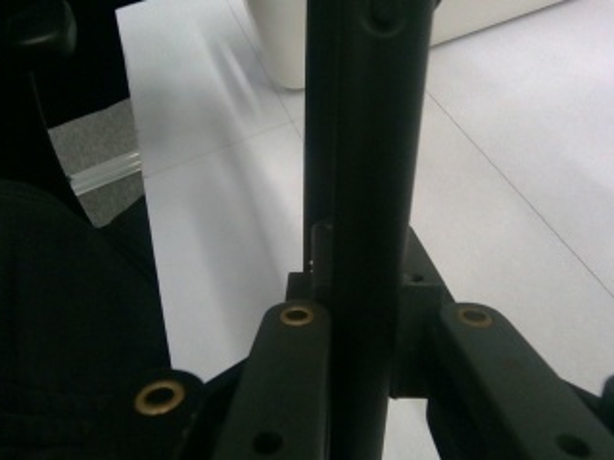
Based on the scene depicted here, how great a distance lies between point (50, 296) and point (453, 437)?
0.229m

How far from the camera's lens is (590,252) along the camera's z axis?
0.648 feet

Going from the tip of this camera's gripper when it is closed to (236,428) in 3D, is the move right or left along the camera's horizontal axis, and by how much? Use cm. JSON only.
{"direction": "left", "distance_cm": 2.1}

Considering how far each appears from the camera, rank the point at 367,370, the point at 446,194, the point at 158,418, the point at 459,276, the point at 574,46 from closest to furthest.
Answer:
1. the point at 158,418
2. the point at 367,370
3. the point at 459,276
4. the point at 446,194
5. the point at 574,46

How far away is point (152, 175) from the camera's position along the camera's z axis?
284 mm

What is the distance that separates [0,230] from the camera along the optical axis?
9.11 inches

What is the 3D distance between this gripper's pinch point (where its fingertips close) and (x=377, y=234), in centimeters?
4.6

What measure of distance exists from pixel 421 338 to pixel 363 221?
0.094 ft

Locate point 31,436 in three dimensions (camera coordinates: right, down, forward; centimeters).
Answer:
(-11.7, 8.8, 18.0)

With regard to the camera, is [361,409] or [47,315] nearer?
[361,409]

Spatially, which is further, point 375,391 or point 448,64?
point 448,64

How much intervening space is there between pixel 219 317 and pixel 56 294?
0.095 metres

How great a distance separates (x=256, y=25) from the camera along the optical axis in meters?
0.271

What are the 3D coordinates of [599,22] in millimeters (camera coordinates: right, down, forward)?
(212, -151, 293)

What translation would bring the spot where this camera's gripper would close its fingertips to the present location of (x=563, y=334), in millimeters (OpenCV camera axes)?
(100, 39, 66)

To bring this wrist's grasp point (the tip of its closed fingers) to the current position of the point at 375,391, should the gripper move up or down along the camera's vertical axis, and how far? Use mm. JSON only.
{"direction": "down", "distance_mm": 24}

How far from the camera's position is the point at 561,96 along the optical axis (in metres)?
0.259

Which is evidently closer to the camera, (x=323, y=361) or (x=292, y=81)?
(x=323, y=361)

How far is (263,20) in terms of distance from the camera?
0.261 metres

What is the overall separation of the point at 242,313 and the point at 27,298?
0.369 feet

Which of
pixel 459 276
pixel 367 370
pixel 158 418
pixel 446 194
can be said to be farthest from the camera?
pixel 446 194

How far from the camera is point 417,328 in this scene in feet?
0.260

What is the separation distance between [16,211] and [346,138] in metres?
0.256

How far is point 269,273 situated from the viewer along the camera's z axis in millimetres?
224

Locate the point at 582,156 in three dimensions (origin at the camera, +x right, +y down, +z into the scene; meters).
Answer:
(0.156, -0.042, 0.230)

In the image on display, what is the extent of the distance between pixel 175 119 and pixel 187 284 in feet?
0.470

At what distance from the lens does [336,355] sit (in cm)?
7.7
